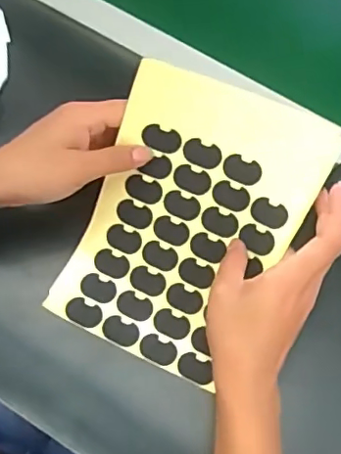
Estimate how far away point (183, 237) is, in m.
0.41
